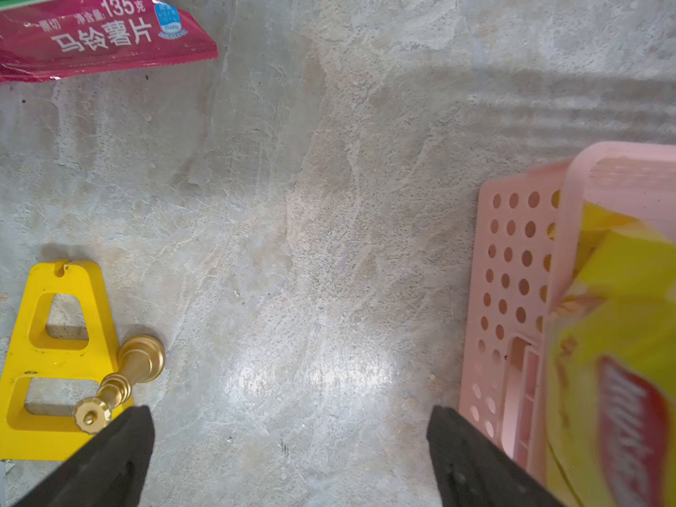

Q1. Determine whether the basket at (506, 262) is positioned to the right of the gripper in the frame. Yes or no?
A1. yes

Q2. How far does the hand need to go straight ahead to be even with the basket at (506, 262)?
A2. 3.9 in

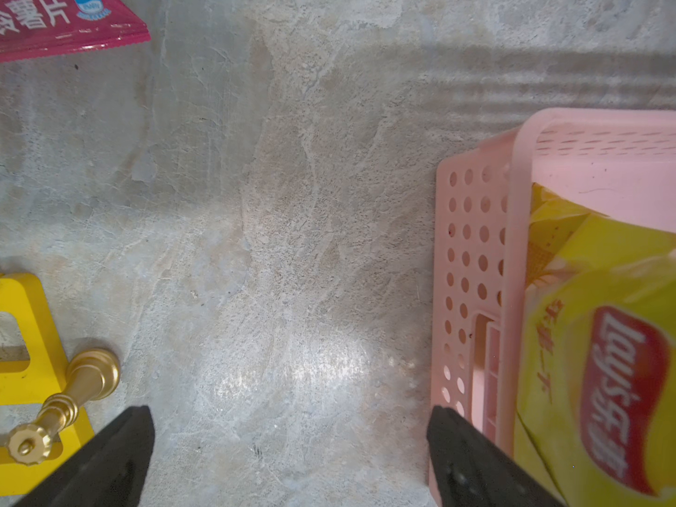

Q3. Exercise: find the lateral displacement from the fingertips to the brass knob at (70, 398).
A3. 4.5 in to the left

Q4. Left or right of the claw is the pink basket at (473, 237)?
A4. right

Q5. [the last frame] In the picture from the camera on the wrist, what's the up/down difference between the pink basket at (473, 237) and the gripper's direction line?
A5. 0.4 in up

